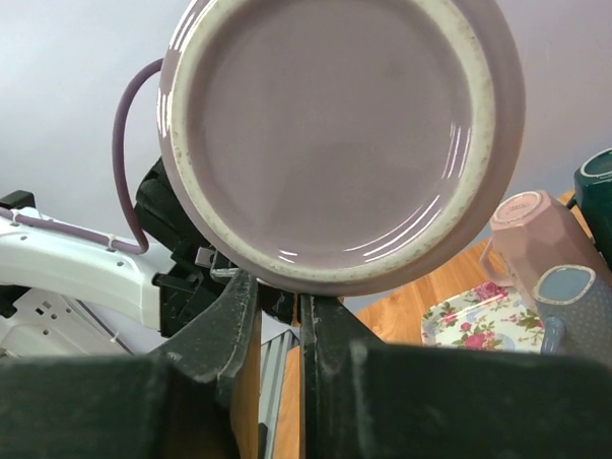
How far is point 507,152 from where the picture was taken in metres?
0.096

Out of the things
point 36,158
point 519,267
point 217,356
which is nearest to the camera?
point 217,356

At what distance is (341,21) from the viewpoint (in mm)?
95

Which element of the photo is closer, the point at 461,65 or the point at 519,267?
the point at 461,65

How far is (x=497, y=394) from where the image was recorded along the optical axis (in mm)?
33

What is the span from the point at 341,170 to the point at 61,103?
2.301 ft

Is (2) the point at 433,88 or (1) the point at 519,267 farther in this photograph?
(1) the point at 519,267

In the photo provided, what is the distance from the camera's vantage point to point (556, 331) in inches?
13.64

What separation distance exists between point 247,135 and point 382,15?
0.040m

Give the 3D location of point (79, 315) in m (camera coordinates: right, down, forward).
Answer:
(-0.241, 0.091, 0.449)

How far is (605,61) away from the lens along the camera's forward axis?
23.39 inches

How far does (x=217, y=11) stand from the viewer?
95 millimetres

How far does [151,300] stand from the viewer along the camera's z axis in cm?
34.7

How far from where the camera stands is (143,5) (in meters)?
0.596

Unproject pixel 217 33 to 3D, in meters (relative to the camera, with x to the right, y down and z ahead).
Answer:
(-0.020, -0.045, 0.098)

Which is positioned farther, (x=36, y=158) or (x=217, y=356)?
(x=36, y=158)

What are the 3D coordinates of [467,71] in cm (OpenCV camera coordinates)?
(3.4, -3.3, 9.2)

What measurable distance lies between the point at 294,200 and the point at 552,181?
66.1 centimetres

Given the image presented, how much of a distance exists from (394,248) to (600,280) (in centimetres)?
31.3

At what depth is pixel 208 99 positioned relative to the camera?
4.12 inches

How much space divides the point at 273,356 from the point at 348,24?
0.706 metres

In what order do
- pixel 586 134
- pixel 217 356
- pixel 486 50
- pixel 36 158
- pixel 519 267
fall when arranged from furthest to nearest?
1. pixel 36 158
2. pixel 586 134
3. pixel 519 267
4. pixel 486 50
5. pixel 217 356

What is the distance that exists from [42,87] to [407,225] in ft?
2.394
